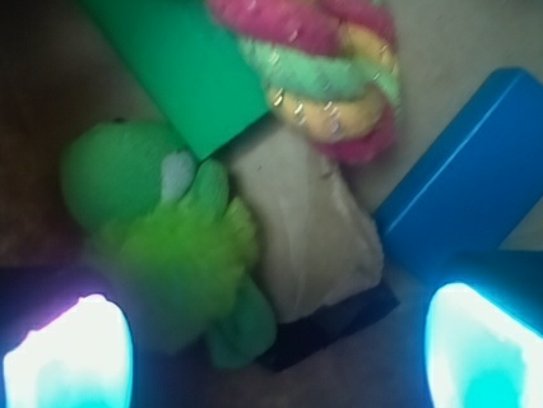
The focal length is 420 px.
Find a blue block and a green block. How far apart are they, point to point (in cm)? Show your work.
Blue block: at (511, 142), depth ≈ 11.3 cm
Green block: at (185, 59), depth ≈ 11.0 cm
Gap in the image plane ≈ 9.1 cm
Depth gap = 11.3 - 11.0 = 0.3 cm
Straight-line distance = sqrt(gap in the image plane^2 + depth gap^2) = sqrt(9.1^2 + 0.3^2) = 9.1 cm
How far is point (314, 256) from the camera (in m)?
0.117
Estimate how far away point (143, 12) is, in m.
0.109
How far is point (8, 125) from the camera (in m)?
0.131
